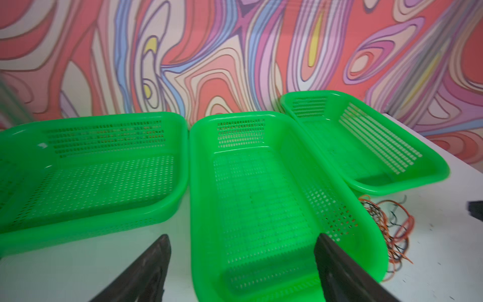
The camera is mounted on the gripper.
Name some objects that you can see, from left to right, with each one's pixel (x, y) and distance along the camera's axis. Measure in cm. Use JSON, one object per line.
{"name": "green plastic basket", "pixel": [65, 180], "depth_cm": 38.0}
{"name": "green plastic basket", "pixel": [262, 196], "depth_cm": 38.1}
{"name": "green plastic basket", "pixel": [374, 155], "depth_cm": 48.8}
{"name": "brown wire bundle", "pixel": [397, 244], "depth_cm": 32.8}

